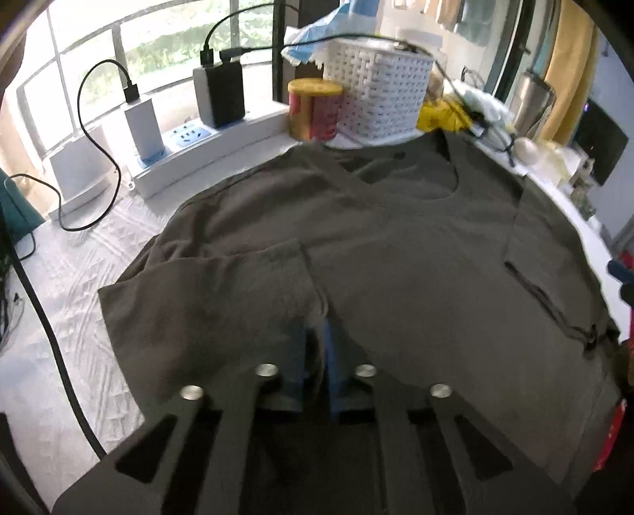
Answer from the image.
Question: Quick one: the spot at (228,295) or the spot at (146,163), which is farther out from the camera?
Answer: the spot at (146,163)

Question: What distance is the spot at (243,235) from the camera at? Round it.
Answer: 6 inches

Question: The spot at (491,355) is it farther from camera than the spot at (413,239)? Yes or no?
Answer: no

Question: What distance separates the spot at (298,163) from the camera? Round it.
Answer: 7 inches

